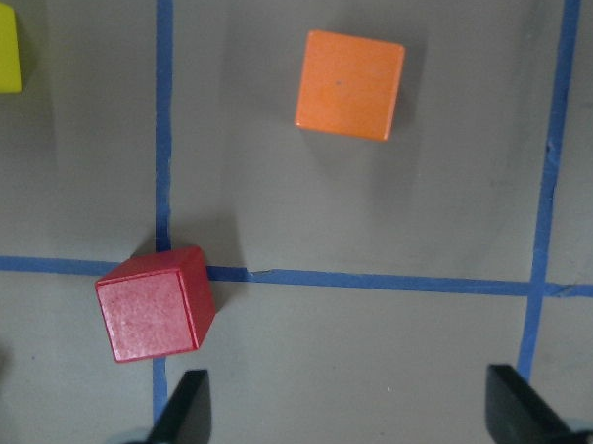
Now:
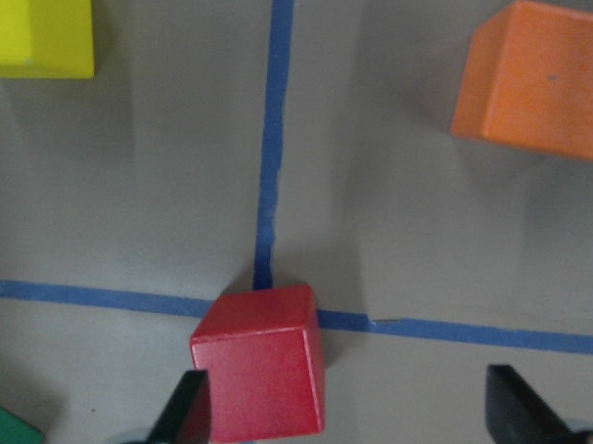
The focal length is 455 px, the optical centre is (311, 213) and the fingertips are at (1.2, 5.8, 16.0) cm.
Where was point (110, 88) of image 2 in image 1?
[34, 100]
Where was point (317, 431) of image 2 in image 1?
[195, 349]
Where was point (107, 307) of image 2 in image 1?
[40, 272]
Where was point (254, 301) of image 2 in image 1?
[153, 259]
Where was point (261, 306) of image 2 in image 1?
[157, 261]
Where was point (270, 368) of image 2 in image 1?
[155, 301]
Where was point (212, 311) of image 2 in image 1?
[119, 267]
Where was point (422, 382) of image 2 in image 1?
[291, 319]
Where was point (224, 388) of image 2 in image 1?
[122, 318]
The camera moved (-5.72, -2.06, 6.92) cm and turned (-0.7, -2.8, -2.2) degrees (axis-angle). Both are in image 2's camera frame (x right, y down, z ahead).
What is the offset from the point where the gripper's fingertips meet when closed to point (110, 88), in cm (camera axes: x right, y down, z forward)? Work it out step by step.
Match in image 1: (34, 100)
Lens distortion: small
Without the rotation = (34, 100) rotated by (0.7, 2.8, 2.2) degrees = (67, 87)
Disparity in x = 67 - 110 = -43 px
Pixels from centre = 67 - 311 = -244 px
Depth = (focal length * move right - pixels from centre * move ahead) / disparity = (455 * (-5.72) - (-244) * 6.92) / (-43) = (-2602.6 - (-1688.48)) / (-43) = -914.12 / (-43) = 21.3 cm
Right of the camera = (x - centre x) * depth / focal length = (110 - 311) * 21.3 / 455 = -9.4 cm
Down from the camera = (y - centre y) * depth / focal length = (88 - 213) * 21.3 / 455 = -5.9 cm
From the fingertips = (right, down, depth) - fingertips = (-9.4, -5.9, 21.3) - (1.2, 5.8, 16.0) = (-10.6, -11.7, 5.3) cm
Between the fingers? no
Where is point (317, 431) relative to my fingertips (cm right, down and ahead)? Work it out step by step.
Match in image 1: (195, 349)
Lens distortion: small
Without the rotation = (195, 349) rotated by (0.7, 2.8, 2.2) degrees = (214, 337)
Disparity in x = 214 - 317 = -103 px
Pixels from centre = 214 - 311 = -97 px
Depth = (focal length * move right - pixels from centre * move ahead) / disparity = (455 * (-5.72) - (-97) * 6.92) / (-103) = (-2602.6 - (-671.24)) / (-103) = -1931.36 / (-103) = 18.8 cm
Right of the camera = (x - centre x) * depth / focal length = (317 - 311) * 18.8 / 455 = 0.2 cm
Down from the camera = (y - centre y) * depth / focal length = (431 - 213) * 18.8 / 455 = 9.0 cm
From the fingertips = (right, down, depth) - fingertips = (0.2, 9.0, 18.8) - (1.2, 5.8, 16.0) = (-1.0, 3.2, 2.8) cm
Between the fingers? no
